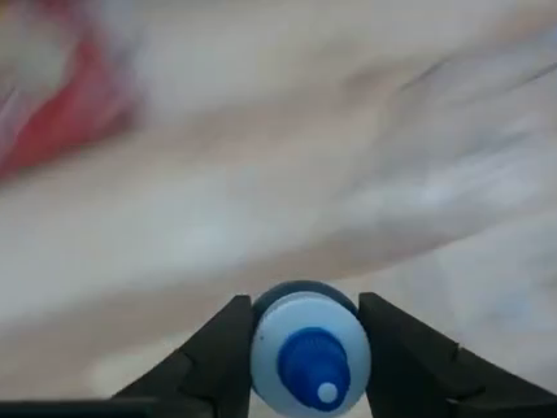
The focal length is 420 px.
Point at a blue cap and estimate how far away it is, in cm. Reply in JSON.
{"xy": [314, 374], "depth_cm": 7.8}
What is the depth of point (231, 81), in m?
0.280
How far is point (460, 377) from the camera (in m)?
0.064
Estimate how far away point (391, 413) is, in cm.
8.1
